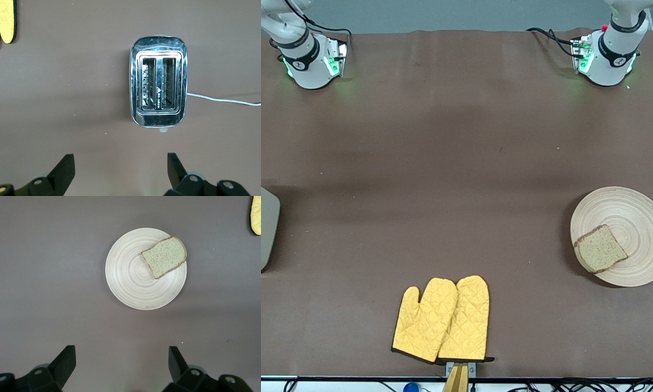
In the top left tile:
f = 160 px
the cream toaster at (159, 82) approach-axis distance ahead of gripper - 264 mm
vertical error from the gripper's centerline to the cream toaster at (159, 82), wrist view - 74 mm up
required lateral move for the cream toaster at (159, 82) - right
